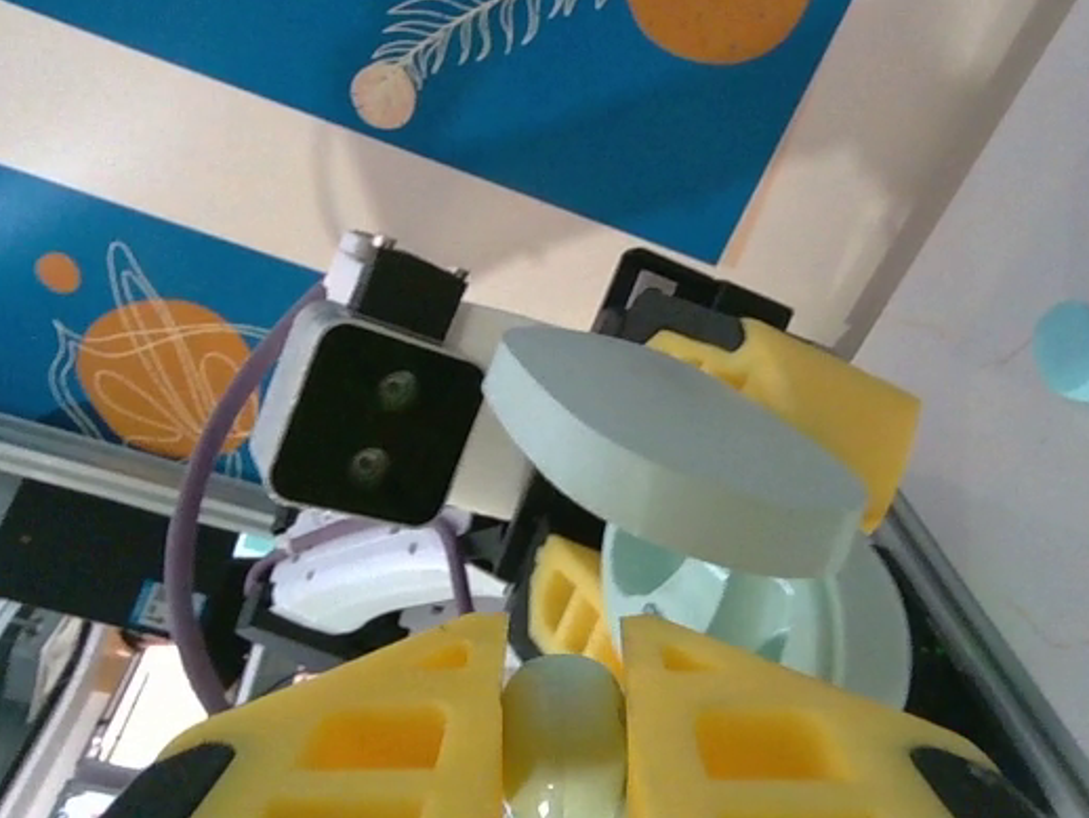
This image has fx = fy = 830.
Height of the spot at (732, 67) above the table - 0.190 metres
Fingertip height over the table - 0.356 metres
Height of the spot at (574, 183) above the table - 0.269 metres
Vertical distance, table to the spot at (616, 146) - 0.249 metres
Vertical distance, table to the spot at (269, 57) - 0.522 metres
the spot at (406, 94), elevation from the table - 0.418 metres
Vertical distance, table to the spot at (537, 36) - 0.339 metres
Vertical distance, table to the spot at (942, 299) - 0.000 metres
